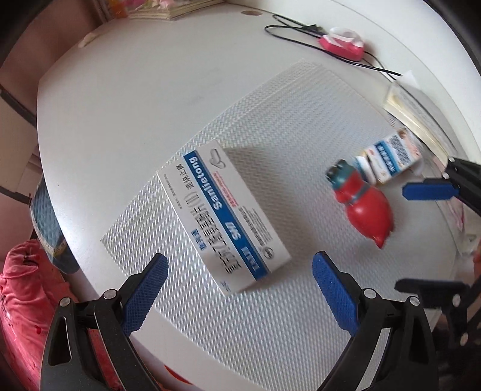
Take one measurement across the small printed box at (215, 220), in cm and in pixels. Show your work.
Actual span ≈ 5.3 cm
Edge pixels: (189, 237), (253, 197)
Span in pixels = √((253 − 189)² + (237 − 197)²) = 75 px
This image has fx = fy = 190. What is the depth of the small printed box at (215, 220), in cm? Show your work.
Depth = focal length × actual span / span in pixels = 190 × 5.3 / 75 = 13.4 cm
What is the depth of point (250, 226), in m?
0.127
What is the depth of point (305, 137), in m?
0.163
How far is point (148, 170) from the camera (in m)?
0.156
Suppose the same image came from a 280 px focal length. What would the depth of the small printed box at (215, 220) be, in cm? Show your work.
Depth = focal length × actual span / span in pixels = 280 × 5.3 / 75 = 19.8 cm
